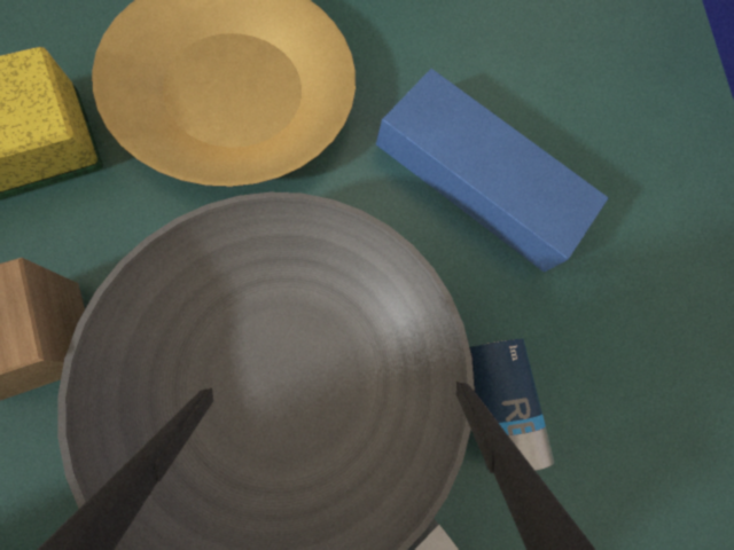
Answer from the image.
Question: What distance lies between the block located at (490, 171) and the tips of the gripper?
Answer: roughly 17 cm

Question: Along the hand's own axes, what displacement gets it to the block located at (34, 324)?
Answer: 13 cm left, 1 cm up and 5 cm forward.

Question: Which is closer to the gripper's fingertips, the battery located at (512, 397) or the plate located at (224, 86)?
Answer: It's the battery.

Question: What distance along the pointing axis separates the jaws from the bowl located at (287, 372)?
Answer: It's 8 cm.

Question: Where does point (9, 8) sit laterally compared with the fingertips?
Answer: Roughly 21 cm left.

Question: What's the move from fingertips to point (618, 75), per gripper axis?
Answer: 20 cm right, 14 cm up and 21 cm forward in the gripper frame.

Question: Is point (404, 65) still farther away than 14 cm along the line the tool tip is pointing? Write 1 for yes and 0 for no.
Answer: 1

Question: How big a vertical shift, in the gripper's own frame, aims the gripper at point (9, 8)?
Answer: It's 17 cm up.

